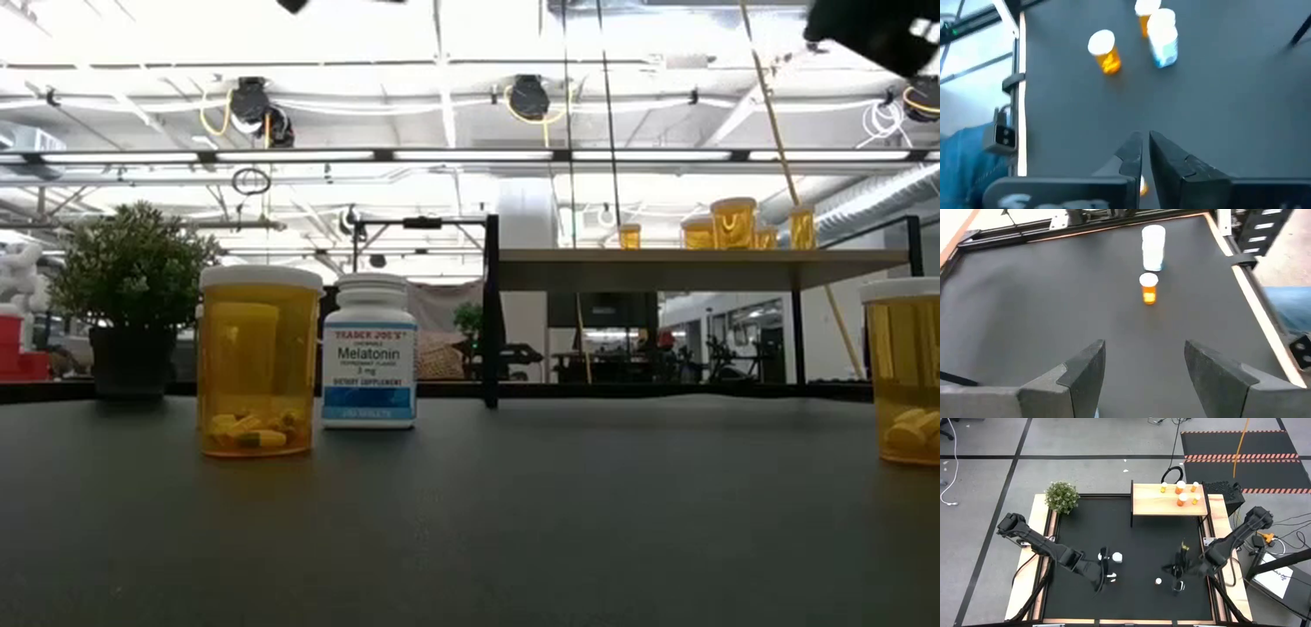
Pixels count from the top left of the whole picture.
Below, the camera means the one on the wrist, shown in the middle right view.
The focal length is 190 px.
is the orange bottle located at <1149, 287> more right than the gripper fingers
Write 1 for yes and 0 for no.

1

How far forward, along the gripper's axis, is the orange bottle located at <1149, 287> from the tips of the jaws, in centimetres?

roughly 22.4 cm

